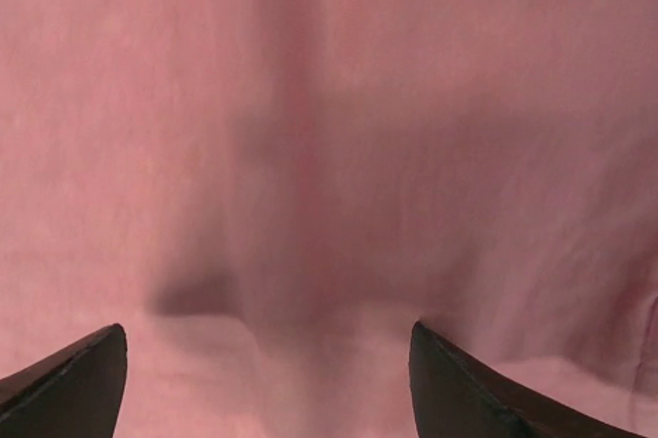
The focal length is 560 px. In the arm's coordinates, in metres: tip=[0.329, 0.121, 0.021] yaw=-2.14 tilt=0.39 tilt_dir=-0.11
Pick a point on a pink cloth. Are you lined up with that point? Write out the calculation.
Pink cloth: pixel (262, 149)
Where the gripper would land: (272, 319)
Offset right in the image ~ -0.001 m
Offset up in the image ~ 0.050 m
Image right, in the arm's axes = (cos(yaw), sin(yaw)) = (cos(-2.14), sin(-2.14)) = (-0.539, -0.842)
Image up, in the arm's axes = (-sin(yaw), cos(yaw)) = (0.842, -0.539)
Move = offset right * image right + offset up * image up = -0.001 * (-0.539, -0.842) + 0.050 * (0.842, -0.539) = (0.043, -0.026) m
Goal = tip + move = (0.329, 0.121) + (0.043, -0.026) = (0.372, 0.095) m
Distance to move = sqrt(0.043**2 + (-0.026)**2) = 0.050 m
Lined up (within 0.02 m)? 0.050 >= 0.02, so no
